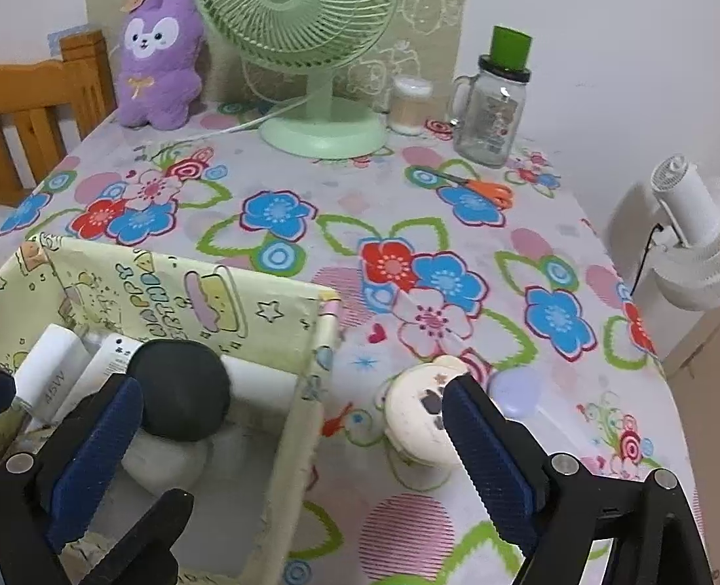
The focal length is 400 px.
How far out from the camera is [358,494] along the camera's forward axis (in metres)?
0.220

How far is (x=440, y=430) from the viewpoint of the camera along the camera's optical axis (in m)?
0.248

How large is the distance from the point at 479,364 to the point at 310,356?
0.556ft

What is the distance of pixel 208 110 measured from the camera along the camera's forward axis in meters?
0.539

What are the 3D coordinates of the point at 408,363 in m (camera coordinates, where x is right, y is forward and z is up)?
(0.036, 0.289, -0.052)

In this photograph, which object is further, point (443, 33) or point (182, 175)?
point (443, 33)

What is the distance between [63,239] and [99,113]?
48.9 cm

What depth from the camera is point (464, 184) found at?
47.1cm

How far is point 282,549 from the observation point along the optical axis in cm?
11.5

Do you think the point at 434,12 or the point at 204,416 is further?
the point at 434,12

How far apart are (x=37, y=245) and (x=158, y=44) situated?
0.388m

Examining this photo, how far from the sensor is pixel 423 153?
20.13 inches

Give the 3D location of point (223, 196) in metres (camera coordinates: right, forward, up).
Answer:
(-0.141, 0.394, 0.100)

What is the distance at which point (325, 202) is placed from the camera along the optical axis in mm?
407

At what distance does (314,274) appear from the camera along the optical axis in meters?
0.335

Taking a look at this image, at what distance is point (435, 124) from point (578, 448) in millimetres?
506

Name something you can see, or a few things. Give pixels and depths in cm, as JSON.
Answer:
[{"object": "purple toy", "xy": [159, 56], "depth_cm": 42.0}, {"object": "jar", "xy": [490, 115], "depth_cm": 46.7}, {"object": "worktop", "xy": [425, 481], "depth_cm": 23.1}, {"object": "white bottles", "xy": [49, 376], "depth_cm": 18.1}, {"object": "basket", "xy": [294, 448], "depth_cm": 14.1}, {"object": "dark oval case", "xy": [183, 399], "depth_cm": 18.6}]

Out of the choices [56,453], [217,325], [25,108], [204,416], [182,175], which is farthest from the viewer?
[25,108]
